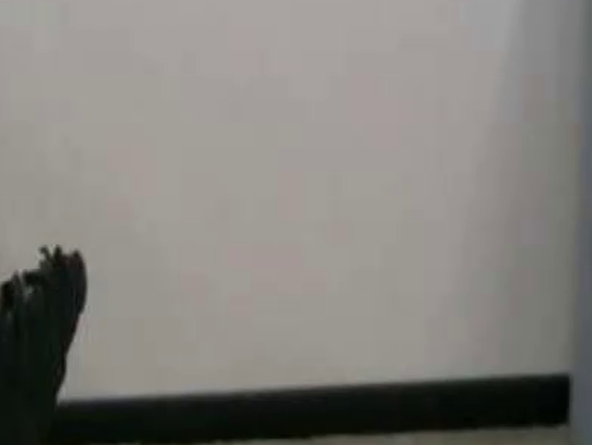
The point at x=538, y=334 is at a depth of 851 millimeters.
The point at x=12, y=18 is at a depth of 817 millimeters.
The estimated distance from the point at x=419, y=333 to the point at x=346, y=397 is 104 millimeters.
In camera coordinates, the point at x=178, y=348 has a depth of 873 millimeters.
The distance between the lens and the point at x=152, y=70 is 819 millimeters.
